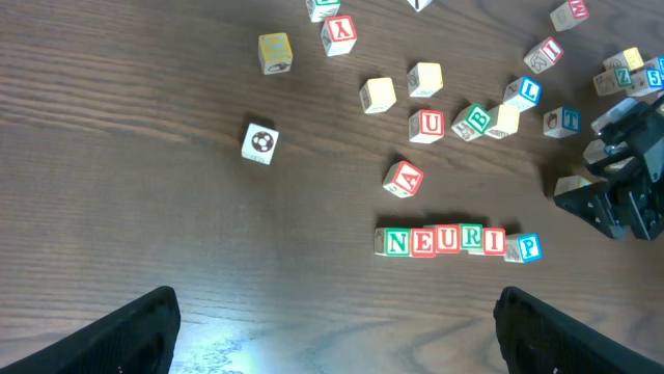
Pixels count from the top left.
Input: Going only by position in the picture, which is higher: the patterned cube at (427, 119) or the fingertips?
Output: The patterned cube at (427, 119).
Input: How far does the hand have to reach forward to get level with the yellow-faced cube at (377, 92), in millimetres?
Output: 312 millimetres.
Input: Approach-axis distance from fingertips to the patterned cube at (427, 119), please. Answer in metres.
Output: 0.312 metres.
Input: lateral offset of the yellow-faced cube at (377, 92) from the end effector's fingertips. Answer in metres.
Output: 0.047 metres right.
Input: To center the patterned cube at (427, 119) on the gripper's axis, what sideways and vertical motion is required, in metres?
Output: 0.107 metres right, then 0.028 metres down.
